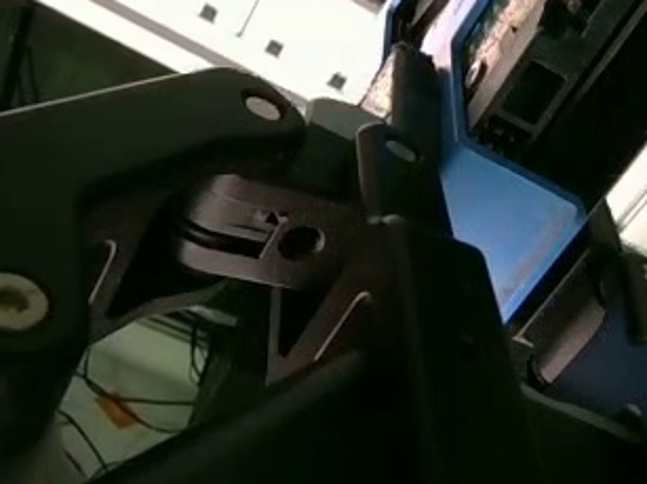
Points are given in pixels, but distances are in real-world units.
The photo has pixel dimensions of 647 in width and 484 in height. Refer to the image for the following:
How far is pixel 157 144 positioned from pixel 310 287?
3.0 cm

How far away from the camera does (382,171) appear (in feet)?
0.364

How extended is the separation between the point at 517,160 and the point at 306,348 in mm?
51

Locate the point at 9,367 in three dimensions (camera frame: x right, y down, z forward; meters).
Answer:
(-0.025, 0.010, 0.070)

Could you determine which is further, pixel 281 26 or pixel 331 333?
pixel 281 26

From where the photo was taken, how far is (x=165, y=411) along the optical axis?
5.272ft

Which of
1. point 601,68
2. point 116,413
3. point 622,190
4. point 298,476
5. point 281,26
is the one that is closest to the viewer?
point 298,476

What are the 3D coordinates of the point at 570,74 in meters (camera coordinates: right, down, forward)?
(0.039, -0.026, 0.126)

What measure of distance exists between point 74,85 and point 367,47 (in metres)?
1.043

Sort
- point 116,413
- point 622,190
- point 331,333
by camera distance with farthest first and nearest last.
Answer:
point 116,413 → point 622,190 → point 331,333

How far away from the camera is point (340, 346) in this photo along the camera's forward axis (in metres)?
0.098

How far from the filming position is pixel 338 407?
0.264 ft

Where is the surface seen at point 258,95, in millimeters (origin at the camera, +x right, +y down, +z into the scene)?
(-9, -20, 115)

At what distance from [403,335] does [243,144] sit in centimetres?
3.5

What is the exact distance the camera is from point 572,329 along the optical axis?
12.8 centimetres

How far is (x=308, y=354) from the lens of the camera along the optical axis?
106 mm

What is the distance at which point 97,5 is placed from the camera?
18.51 inches

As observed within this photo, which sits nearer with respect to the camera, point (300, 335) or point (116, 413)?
point (300, 335)

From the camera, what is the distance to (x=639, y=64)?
12.3 centimetres

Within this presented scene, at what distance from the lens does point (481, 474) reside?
7.3cm

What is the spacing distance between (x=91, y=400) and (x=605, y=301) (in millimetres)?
1586

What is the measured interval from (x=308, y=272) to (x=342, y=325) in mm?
16
